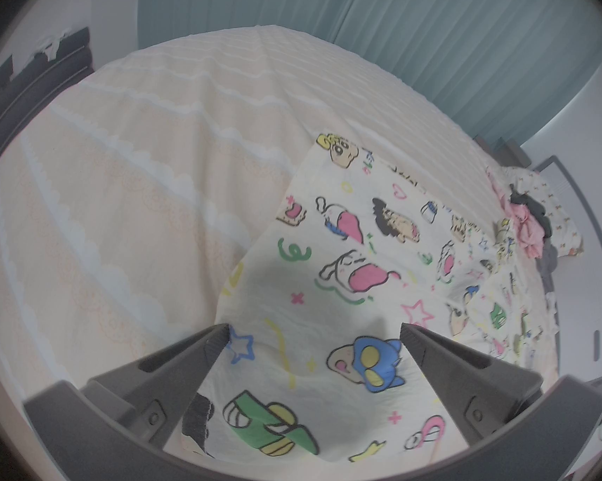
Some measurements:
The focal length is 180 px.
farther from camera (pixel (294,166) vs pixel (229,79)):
Pixel (229,79)
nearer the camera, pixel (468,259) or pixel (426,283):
Pixel (426,283)
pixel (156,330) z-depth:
8.1 centimeters
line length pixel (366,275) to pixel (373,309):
2.5 centimeters
